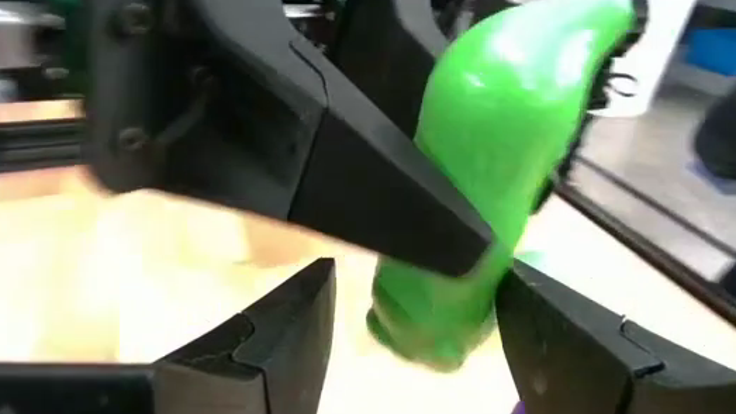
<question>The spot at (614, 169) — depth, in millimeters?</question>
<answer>It's about 2500 mm away.</answer>
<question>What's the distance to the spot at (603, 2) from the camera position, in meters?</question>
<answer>That's 0.09 m.</answer>
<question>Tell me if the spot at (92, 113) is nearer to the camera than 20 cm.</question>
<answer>yes</answer>
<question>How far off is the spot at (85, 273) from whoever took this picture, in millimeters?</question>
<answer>The spot at (85, 273) sits about 327 mm away.</answer>
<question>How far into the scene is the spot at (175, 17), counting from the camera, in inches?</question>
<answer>Depth: 3 in.</answer>
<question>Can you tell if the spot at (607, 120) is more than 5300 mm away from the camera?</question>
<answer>no</answer>
